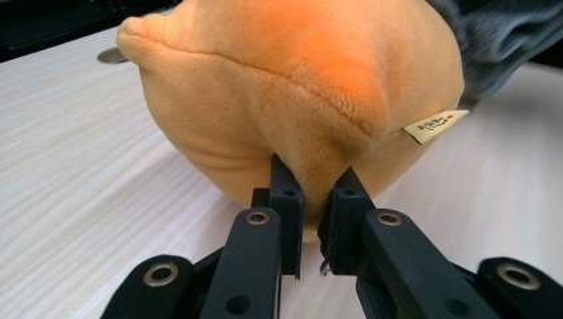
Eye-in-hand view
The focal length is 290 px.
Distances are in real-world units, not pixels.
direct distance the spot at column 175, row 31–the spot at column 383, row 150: 8.0 cm
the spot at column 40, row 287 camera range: 14.0 cm
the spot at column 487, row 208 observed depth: 17.9 cm
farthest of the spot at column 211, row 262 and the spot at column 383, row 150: the spot at column 383, row 150
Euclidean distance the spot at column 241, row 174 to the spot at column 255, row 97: 3.5 cm
